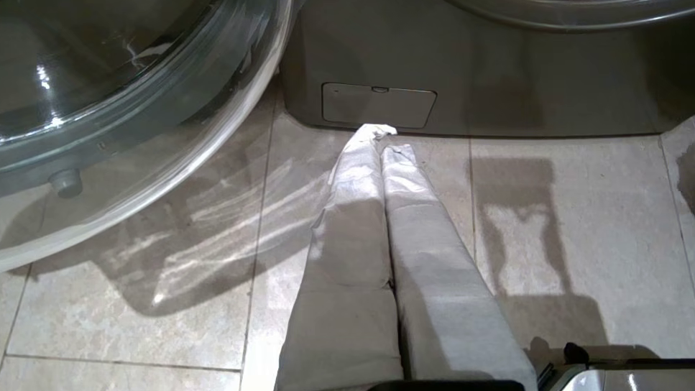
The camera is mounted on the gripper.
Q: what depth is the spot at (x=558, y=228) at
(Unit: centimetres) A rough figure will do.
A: Roughly 73 cm.
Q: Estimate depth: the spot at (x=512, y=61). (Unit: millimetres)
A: It's about 579 mm away.
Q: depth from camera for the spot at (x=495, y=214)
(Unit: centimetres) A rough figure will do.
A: 74 cm, roughly.
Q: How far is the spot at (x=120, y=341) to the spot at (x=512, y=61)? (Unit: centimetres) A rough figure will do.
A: About 65 cm apart.
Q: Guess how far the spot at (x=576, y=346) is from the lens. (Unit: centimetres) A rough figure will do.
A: The depth is 66 cm.
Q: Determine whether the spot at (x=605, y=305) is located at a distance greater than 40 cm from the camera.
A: yes
